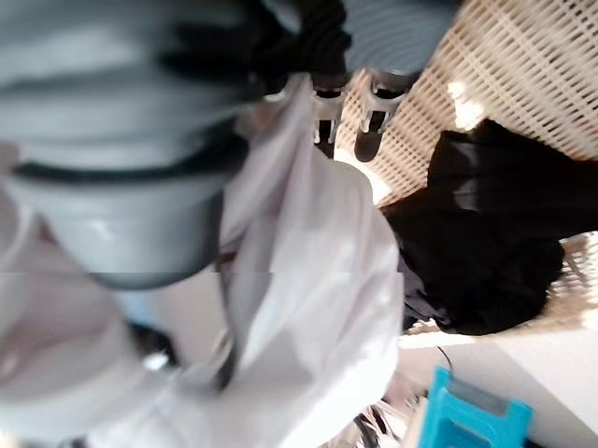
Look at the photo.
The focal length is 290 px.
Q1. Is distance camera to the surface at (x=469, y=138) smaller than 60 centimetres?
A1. Yes

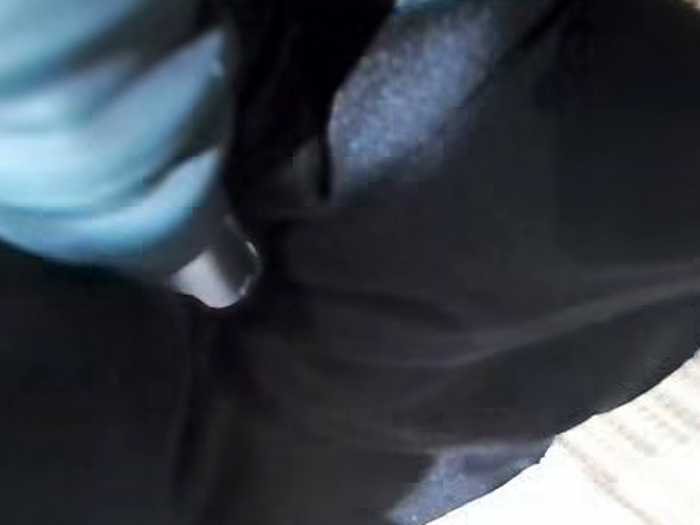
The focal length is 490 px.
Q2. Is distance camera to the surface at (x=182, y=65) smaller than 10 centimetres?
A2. Yes

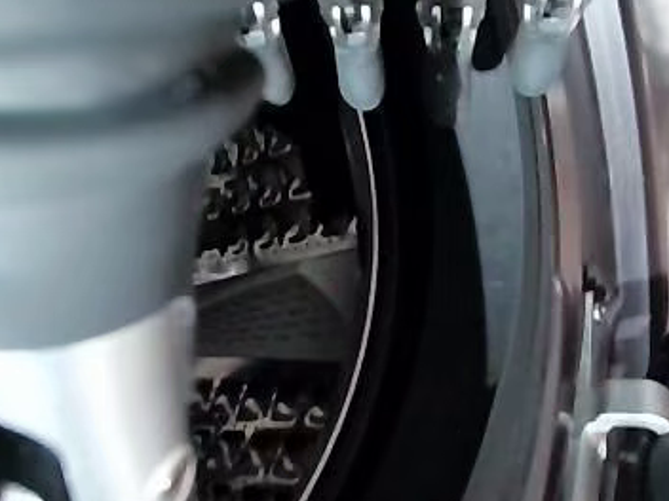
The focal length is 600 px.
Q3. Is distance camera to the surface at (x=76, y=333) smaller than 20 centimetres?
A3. Yes

